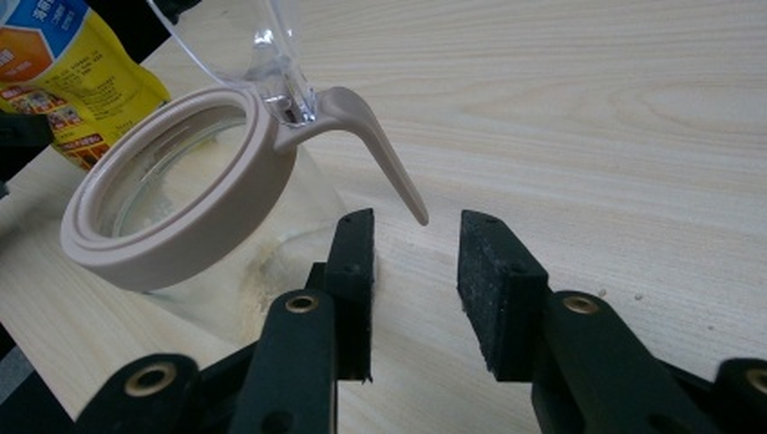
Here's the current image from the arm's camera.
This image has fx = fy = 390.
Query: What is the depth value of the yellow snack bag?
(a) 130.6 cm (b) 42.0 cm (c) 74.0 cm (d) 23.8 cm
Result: (d) 23.8 cm
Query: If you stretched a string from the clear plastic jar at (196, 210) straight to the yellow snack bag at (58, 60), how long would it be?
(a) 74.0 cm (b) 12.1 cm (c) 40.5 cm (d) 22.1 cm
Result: (d) 22.1 cm
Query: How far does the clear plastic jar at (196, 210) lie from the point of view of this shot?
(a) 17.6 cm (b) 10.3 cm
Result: (b) 10.3 cm
